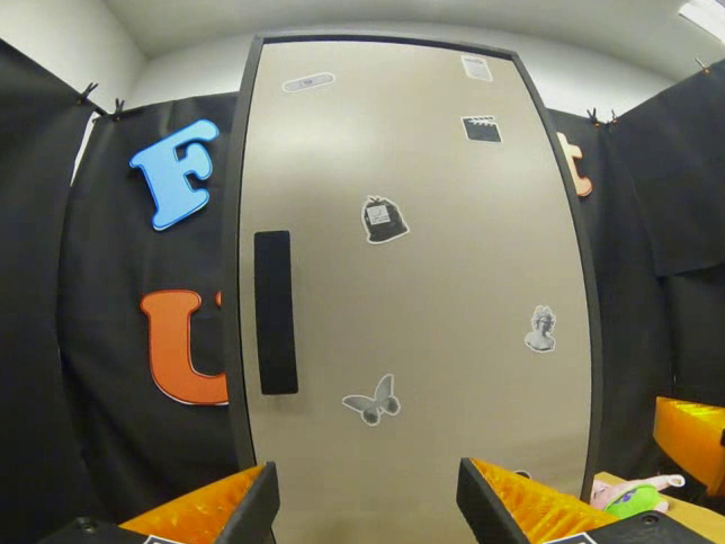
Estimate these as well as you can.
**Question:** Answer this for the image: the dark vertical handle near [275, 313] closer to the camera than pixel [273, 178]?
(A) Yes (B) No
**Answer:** A

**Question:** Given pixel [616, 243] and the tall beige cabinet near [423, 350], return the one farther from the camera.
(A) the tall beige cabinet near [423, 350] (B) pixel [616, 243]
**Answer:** B

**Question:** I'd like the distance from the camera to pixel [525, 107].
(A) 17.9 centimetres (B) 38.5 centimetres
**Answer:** B

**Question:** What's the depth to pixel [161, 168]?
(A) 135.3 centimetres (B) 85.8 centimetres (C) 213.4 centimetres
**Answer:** B

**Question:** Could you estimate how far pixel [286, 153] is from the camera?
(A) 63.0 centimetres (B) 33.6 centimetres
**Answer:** B

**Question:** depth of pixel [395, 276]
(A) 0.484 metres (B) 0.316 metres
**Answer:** B

